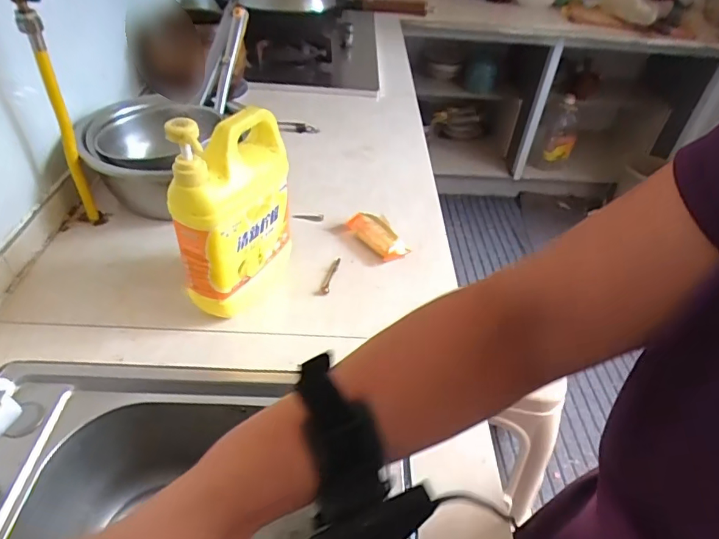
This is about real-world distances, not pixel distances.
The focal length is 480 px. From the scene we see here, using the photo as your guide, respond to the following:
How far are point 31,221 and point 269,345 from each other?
1.237ft

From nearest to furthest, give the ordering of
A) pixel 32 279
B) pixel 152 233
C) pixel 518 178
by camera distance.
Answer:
pixel 32 279 → pixel 152 233 → pixel 518 178

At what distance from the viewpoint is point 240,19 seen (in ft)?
2.663

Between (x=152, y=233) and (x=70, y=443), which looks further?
(x=152, y=233)

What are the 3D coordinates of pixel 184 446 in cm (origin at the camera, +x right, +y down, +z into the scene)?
(-20.3, 20.5, 55.6)

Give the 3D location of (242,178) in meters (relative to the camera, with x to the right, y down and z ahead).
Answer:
(-0.122, -0.095, 0.500)

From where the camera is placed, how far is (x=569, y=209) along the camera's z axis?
7.612 ft

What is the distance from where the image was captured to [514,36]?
6.354 feet

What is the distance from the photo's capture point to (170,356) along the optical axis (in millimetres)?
547

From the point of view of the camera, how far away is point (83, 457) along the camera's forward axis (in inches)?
19.54

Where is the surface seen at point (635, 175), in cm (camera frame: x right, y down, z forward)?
(144.2, -48.9, 250.7)

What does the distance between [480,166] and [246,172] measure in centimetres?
188.5

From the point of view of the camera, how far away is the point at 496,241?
76.45 inches

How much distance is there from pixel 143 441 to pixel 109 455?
3.8 cm

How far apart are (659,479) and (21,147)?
755 mm

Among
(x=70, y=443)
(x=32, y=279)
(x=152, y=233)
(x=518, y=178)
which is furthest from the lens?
(x=518, y=178)

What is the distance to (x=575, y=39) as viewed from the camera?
1732mm

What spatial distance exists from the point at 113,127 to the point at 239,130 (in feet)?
1.117

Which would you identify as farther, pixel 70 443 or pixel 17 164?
pixel 17 164

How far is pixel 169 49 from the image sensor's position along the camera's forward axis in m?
0.869

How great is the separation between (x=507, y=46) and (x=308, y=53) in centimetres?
106.1

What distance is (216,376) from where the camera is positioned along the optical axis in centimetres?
52.2

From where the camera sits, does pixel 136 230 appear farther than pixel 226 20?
No
